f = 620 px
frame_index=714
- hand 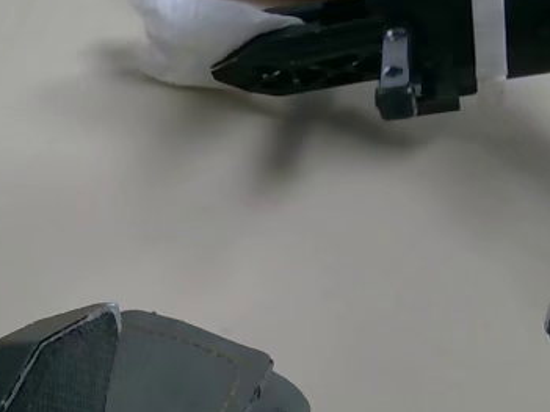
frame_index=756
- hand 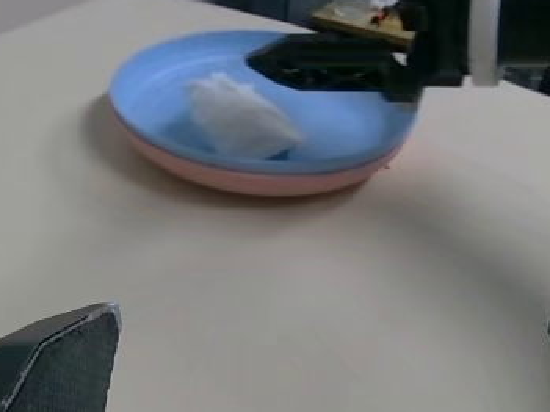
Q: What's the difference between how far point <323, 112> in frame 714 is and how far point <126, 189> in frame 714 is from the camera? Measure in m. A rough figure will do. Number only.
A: 0.04
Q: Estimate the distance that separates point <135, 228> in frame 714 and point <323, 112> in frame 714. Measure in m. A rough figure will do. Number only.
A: 0.10
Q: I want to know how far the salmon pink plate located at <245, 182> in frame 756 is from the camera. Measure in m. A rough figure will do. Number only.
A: 0.33
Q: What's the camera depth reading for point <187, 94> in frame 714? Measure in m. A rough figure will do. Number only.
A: 0.28
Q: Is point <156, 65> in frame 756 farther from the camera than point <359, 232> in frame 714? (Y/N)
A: Y
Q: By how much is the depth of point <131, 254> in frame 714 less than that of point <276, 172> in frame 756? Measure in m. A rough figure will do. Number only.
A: 0.10
